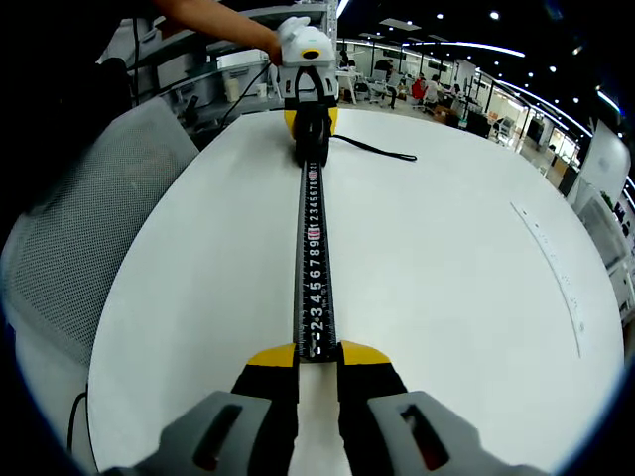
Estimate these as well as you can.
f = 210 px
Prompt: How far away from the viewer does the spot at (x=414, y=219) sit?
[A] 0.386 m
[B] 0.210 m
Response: [B]

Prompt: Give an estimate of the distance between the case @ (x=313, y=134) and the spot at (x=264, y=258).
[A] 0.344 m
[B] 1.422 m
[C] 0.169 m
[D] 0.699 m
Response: [C]

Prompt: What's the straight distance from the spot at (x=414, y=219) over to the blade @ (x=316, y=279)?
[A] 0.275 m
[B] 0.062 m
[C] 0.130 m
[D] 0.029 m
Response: [C]

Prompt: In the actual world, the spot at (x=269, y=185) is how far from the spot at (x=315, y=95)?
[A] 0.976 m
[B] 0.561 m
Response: [A]

